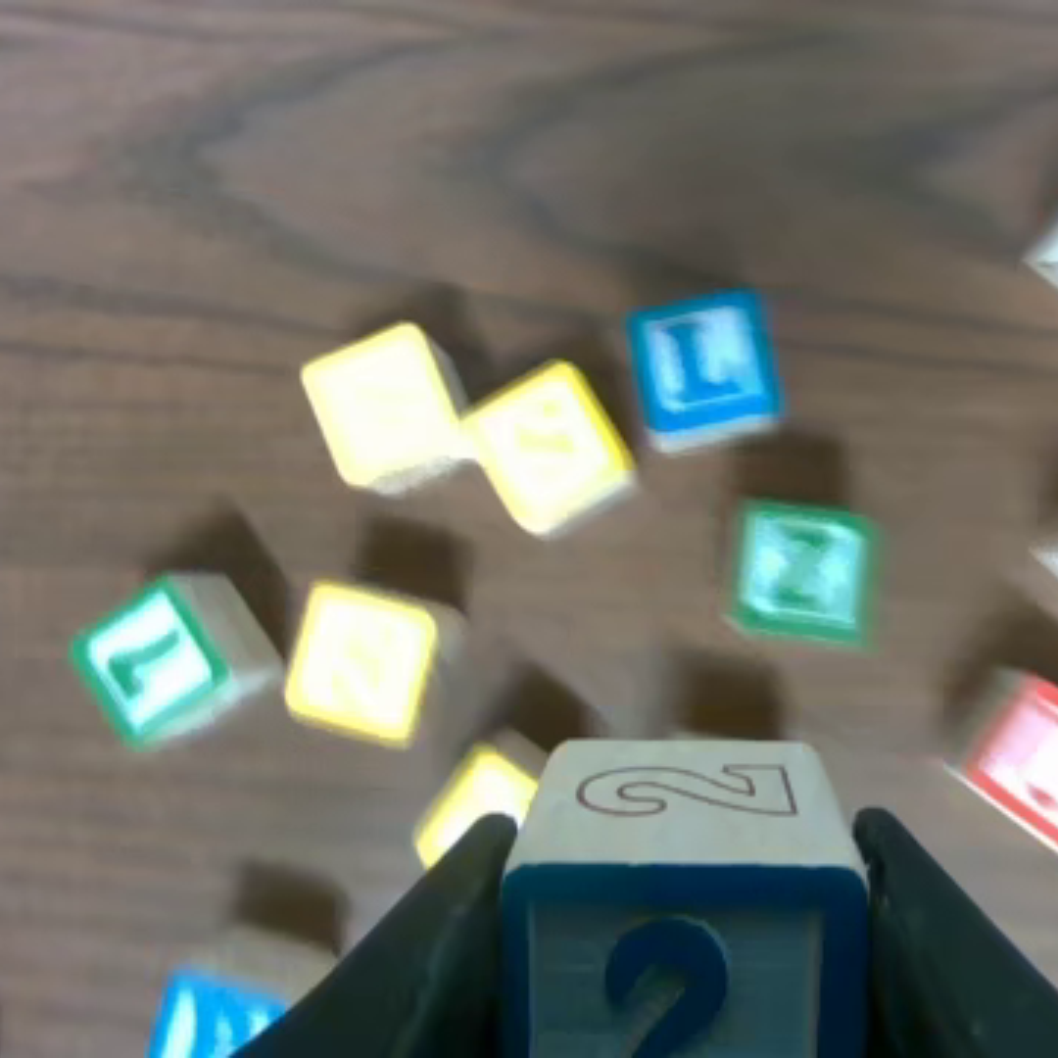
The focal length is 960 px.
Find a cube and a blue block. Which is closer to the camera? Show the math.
Cube: at (683, 906), depth ≈ 7.6 cm
Blue block: at (697, 339), depth ≈ 22.5 cm
Compare the depths: 7.6 < 22.5
Closer to the camera: cube
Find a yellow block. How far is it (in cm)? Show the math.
Position in the image: (548, 445)
Endpoints: (512, 388), (587, 511)
Apparent size = √((587 - 512)² + (511 - 388)²) = 144 px
Physical size ≈ 3.4 cm
Depth = focal length · physical size / apparent size = 960 · 3.4 / 144 = 22.7 cm
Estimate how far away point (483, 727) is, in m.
0.251
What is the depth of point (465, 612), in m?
0.252
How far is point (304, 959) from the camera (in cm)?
24.2
